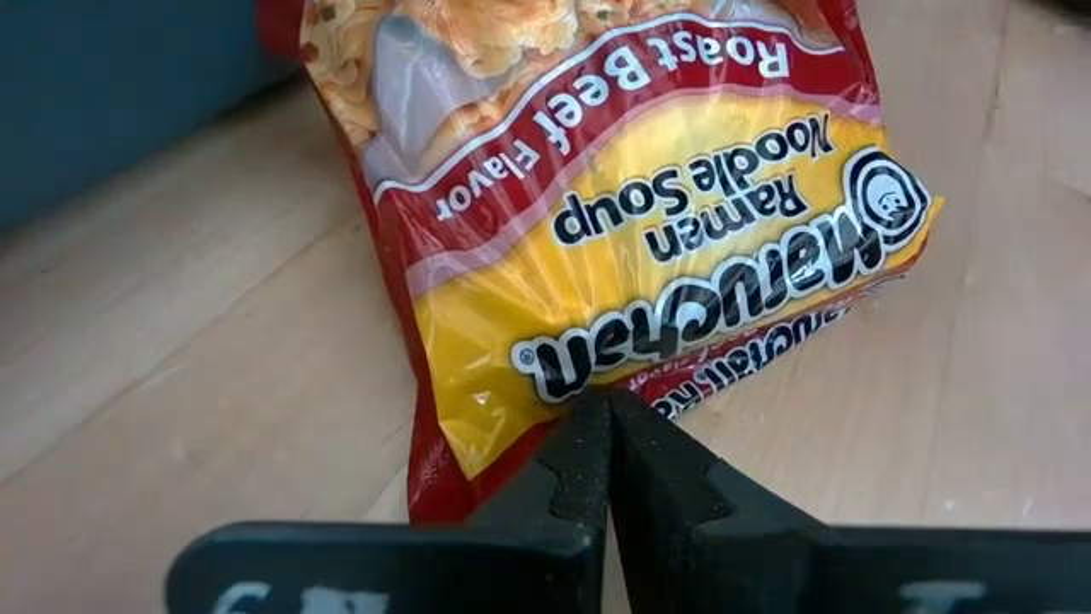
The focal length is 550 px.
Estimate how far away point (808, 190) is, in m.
0.108
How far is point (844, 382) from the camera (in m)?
0.108
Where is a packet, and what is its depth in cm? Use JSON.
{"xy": [641, 202], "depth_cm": 10.0}
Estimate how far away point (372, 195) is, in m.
0.101
